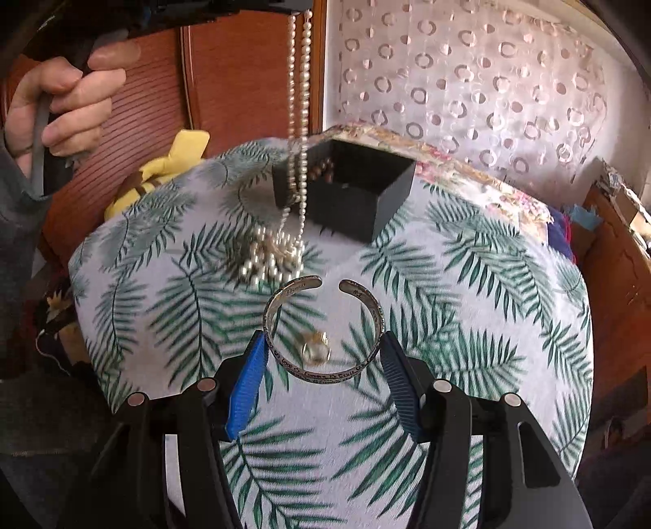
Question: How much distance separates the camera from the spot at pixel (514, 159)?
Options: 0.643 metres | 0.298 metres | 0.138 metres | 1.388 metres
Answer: 1.388 metres

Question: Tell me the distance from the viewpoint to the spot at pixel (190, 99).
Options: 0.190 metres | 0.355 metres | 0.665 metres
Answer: 0.665 metres

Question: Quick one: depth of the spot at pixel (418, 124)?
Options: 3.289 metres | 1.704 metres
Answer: 1.704 metres

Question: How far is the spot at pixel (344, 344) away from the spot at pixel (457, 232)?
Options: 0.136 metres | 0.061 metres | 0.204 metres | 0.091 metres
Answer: 0.204 metres

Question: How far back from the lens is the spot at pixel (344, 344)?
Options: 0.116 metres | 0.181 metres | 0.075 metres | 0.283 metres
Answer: 0.181 metres

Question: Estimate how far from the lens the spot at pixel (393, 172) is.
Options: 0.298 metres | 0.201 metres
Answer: 0.298 metres

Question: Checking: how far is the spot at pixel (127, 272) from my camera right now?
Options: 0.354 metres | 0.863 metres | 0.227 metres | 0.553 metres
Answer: 0.227 metres

